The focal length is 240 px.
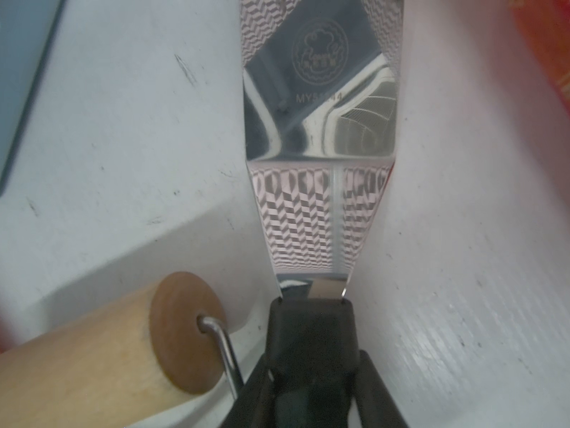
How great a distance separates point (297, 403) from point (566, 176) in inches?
4.66

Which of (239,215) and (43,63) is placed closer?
(239,215)

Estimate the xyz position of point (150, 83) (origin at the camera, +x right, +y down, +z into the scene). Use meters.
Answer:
(-0.061, -0.055, 0.113)

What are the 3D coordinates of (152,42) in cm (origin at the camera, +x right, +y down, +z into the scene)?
(-6.0, -7.2, 11.3)

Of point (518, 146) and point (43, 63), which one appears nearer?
point (518, 146)

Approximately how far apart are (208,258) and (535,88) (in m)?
0.140

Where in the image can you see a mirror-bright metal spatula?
(320, 148)

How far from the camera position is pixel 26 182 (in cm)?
12.3

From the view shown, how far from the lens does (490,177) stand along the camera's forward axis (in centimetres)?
8.6

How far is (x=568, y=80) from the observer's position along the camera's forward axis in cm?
7.4

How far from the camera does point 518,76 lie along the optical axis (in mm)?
85

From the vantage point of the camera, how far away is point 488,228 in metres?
0.087

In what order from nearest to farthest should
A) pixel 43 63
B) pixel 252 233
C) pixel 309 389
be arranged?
pixel 309 389
pixel 252 233
pixel 43 63

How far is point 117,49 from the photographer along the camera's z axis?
0.385 ft

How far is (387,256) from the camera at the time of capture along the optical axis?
0.094m

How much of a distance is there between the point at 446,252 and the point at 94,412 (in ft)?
0.436

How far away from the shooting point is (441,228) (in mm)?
90

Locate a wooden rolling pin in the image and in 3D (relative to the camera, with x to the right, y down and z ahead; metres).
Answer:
[87, 363], at (-0.065, 0.046, 0.080)

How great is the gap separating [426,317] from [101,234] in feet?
0.483
